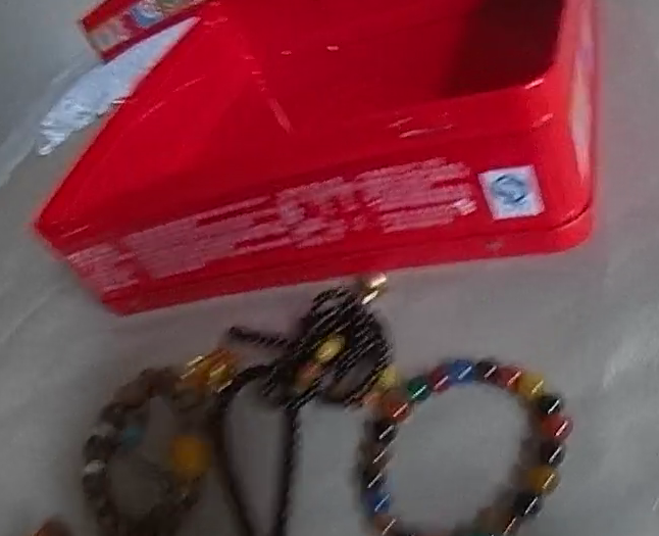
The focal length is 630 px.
What is the Euclidean distance between the spot at pixel (605, 448) and the spot at pixel (489, 450)?
(1) 6.2 centimetres
(2) 11.2 centimetres
(3) 1.9 centimetres
(4) 3.4 centimetres
4
please estimate depth for the spot at pixel (519, 123)
(1) 17.5 centimetres
(2) 28.9 centimetres
1
Ranking the spot at pixel (605, 448) and the spot at pixel (150, 430) by distance from the camera, which comes out farther?
(1) the spot at pixel (150, 430)
(2) the spot at pixel (605, 448)
1
which is nearer, the spot at pixel (451, 447) or the spot at pixel (625, 176)
(1) the spot at pixel (451, 447)
(2) the spot at pixel (625, 176)
1
i need the depth for the spot at pixel (174, 184)
(1) 23.6 centimetres
(2) 13.1 centimetres
1
distance camera the spot at pixel (489, 450)
(1) 7.8 centimetres
(2) 37.1 centimetres
(3) 17.0 centimetres
3
